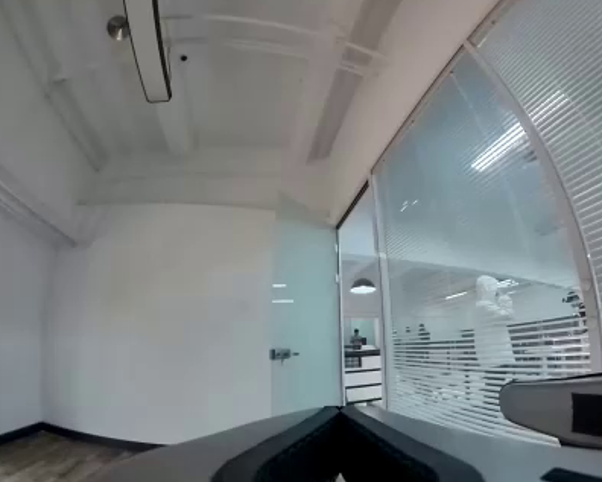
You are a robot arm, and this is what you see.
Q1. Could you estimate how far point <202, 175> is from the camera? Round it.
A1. around 271cm

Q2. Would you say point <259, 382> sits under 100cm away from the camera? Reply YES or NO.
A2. NO

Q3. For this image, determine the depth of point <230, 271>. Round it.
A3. around 224cm

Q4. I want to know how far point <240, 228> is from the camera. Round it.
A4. around 244cm

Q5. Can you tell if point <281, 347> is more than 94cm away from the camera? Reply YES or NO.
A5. YES

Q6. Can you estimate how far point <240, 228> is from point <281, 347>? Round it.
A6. around 137cm

